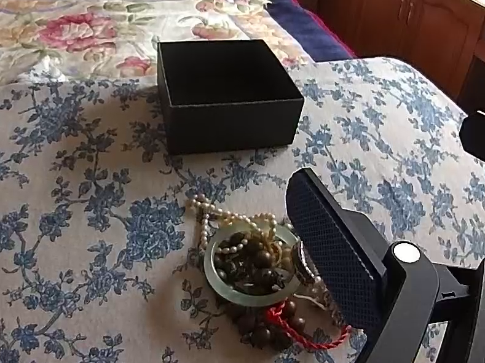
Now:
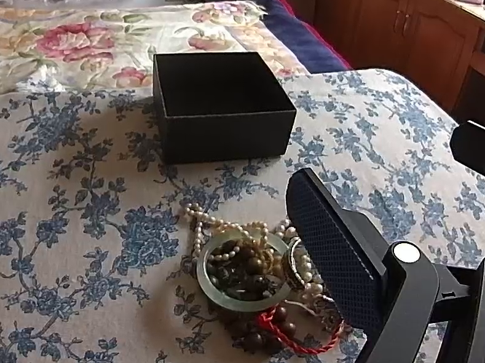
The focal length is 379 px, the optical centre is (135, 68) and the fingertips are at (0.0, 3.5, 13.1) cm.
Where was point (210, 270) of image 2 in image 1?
[217, 264]
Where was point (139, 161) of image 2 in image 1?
[143, 151]
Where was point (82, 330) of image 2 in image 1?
[86, 326]
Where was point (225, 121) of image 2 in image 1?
[231, 109]
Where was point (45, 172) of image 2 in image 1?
[47, 164]
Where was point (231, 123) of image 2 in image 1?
[237, 111]
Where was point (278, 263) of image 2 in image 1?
[287, 256]
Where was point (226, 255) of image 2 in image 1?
[234, 247]
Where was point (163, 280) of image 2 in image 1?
[169, 274]
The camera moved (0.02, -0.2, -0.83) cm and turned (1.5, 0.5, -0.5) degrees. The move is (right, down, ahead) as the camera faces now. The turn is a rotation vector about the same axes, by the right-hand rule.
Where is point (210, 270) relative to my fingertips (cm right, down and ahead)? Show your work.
Match in image 1: (217, 264)
Lens distortion: too large to triangulate
Depth by eye ≈ 24.0 cm
Right of the camera ≈ 5.4 cm
Down from the camera ≈ 14.5 cm
From the fingertips = (right, down, depth) − fingertips = (5.4, 14.5, 24.0) − (0.0, 3.5, 13.1) = (5.4, 11.0, 10.9) cm
Would the fingertips close on that exact spot? no
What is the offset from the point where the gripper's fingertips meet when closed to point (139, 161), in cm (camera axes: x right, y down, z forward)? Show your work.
Match in image 1: (143, 151)
Lens distortion: small
With the camera's turn undone = (143, 151) rotated by (-1.5, -0.5, 0.5) degrees = (139, 162)
Shift in y = 162 − 161 = 1 px, too small to triangulate
Depth by eye ≈ 36.3 cm
Right of the camera ≈ 0.4 cm
Down from the camera ≈ 9.1 cm
From the fingertips = (right, down, depth) − fingertips = (0.4, 9.1, 36.3) − (0.0, 3.5, 13.1) = (0.4, 5.6, 23.2) cm
Would the fingertips close on that exact spot? no
